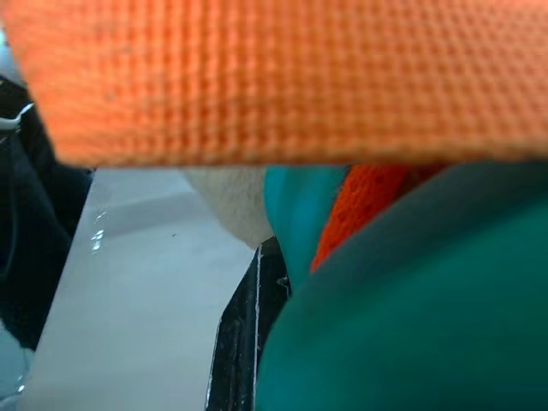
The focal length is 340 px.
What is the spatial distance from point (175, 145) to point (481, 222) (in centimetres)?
4.3

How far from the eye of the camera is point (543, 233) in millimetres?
42

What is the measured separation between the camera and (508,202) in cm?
4.6

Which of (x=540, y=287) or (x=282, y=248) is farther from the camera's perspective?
(x=282, y=248)

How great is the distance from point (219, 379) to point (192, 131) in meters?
0.05

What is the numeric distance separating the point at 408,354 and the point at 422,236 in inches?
0.67

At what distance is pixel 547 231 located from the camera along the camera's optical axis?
0.04m

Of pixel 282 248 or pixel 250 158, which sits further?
pixel 282 248

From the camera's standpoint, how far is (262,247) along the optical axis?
0.08 metres

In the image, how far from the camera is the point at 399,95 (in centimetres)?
4.4

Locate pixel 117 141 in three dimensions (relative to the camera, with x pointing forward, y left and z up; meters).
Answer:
(0.044, 0.020, 0.008)

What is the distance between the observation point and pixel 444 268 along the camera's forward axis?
47mm

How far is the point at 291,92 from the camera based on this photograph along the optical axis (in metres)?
0.04

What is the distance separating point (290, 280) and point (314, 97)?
39 millimetres

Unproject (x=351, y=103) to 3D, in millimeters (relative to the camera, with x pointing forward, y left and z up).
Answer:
(43, -11, 13)

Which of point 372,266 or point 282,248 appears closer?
point 372,266

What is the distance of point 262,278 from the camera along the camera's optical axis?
0.07m

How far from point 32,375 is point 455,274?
0.34 m

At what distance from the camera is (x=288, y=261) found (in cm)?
7.1

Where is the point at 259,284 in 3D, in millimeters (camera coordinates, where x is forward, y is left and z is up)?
(72, 2, -17)
